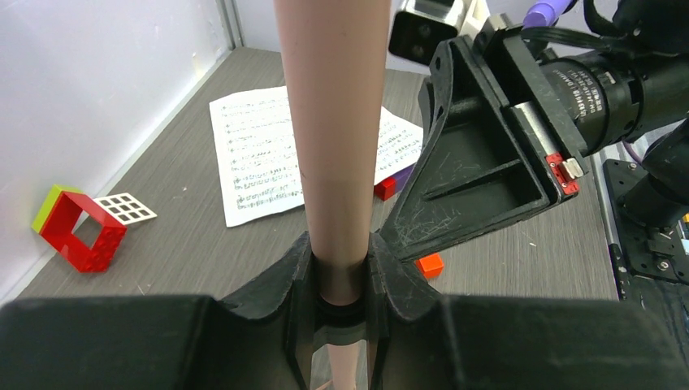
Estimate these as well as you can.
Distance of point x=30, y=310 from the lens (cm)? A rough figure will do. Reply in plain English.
3cm.

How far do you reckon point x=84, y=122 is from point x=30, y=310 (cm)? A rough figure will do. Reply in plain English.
Straight line: 58cm.

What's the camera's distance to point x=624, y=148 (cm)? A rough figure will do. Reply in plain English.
Approximately 56cm.

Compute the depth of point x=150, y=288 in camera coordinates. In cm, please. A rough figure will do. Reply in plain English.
About 43cm from the camera.

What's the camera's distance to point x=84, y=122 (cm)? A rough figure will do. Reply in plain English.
Roughly 49cm.

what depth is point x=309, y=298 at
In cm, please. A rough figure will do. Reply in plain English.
Roughly 11cm.

